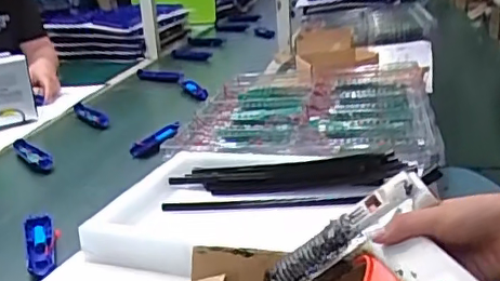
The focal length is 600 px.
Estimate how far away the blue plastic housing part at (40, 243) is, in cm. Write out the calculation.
Opposite edges: (37, 215), (42, 278)
Physical size ≈ 8.3 cm
Size in the image = √((42 - 37)² + (278 - 215)²) = 63 px
Depth = focal length · physical size / size in the image = 600 · 8.3 / 63 = 79.0 cm
